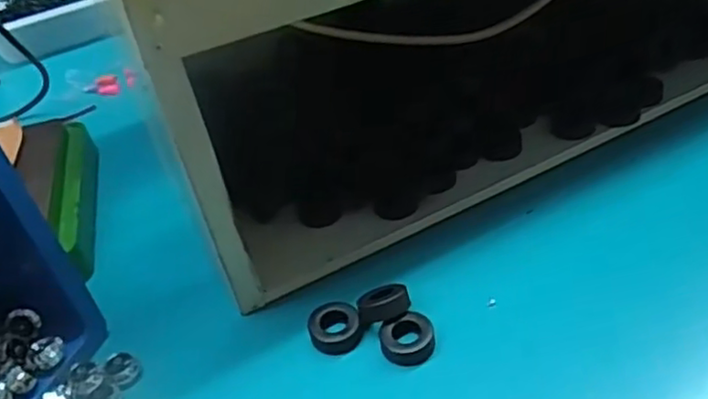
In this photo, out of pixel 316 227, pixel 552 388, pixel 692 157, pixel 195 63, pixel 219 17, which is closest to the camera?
pixel 219 17

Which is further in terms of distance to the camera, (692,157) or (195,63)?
(195,63)

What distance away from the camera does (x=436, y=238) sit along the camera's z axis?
570 millimetres

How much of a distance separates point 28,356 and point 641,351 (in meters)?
0.43

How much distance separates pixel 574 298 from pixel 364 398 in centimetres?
17.1

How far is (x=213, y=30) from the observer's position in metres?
0.40

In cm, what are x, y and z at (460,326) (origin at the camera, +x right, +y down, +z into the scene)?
(7.8, 9.3, 49.7)

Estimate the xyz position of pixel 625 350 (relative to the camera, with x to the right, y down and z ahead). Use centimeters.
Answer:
(18.6, 10.3, 46.7)

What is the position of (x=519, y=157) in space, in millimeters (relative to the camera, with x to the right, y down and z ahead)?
(155, -39, 639)

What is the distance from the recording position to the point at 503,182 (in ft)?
2.03

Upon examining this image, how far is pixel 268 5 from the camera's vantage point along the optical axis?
1.343ft

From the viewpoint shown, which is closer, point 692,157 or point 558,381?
point 558,381

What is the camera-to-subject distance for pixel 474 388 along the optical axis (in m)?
0.47

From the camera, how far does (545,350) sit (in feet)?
1.55

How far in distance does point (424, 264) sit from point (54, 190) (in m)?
0.35

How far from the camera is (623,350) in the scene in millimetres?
467

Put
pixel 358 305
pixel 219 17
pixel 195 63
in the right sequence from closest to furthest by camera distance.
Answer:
pixel 219 17 < pixel 358 305 < pixel 195 63

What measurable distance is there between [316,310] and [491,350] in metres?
0.13

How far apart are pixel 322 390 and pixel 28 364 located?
208mm

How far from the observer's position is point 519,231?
564 mm

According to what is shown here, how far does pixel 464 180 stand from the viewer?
0.62 meters

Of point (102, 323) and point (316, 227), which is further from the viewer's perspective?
point (316, 227)

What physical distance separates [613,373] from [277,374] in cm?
23.1
